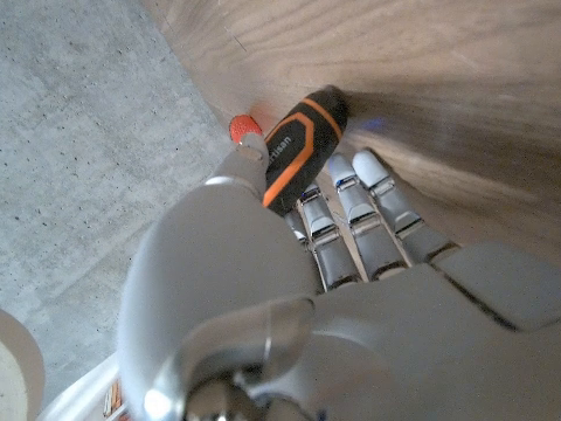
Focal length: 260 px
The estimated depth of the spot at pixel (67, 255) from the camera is 81.0 cm.
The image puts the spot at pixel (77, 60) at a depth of 66.7 cm.
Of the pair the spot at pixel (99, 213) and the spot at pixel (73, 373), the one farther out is the spot at pixel (73, 373).
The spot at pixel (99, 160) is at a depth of 76.0 cm.
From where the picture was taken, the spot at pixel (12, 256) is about 75.6 cm away.
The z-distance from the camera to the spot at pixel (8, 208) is 71.4 cm.
